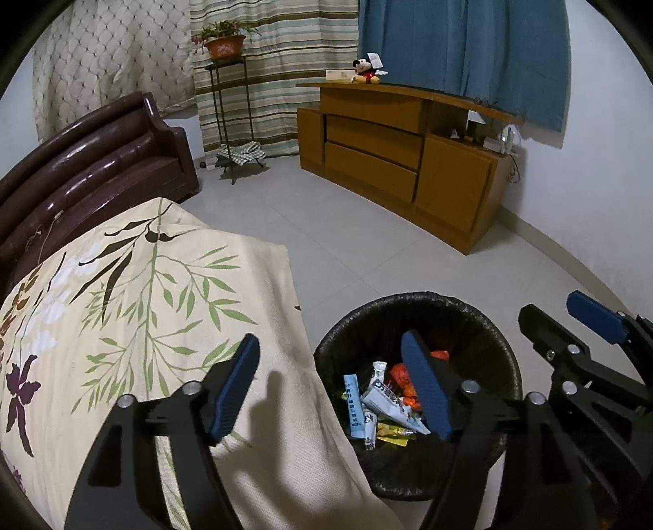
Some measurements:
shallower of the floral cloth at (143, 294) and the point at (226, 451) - the point at (226, 451)
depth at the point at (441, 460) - 0.20 meters
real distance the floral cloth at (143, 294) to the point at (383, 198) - 1.33 meters
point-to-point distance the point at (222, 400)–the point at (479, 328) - 0.30 meters
